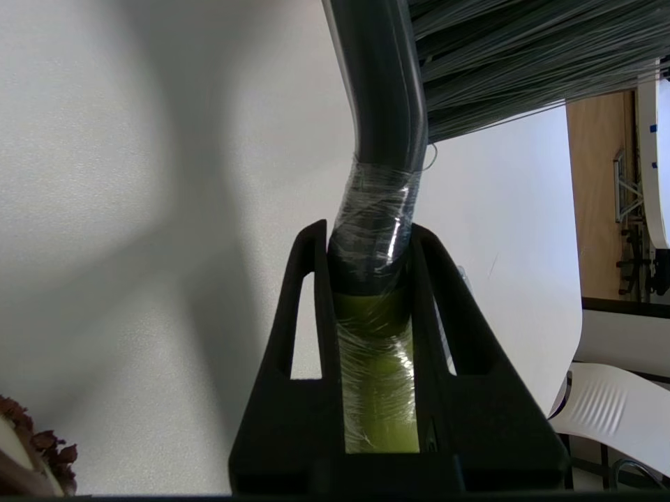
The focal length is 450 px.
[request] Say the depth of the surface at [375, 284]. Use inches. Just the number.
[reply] 4
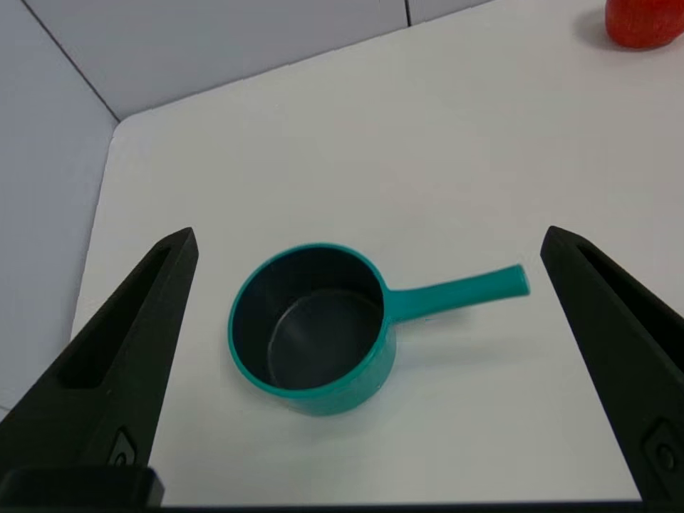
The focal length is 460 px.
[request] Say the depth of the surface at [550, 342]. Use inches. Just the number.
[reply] 13
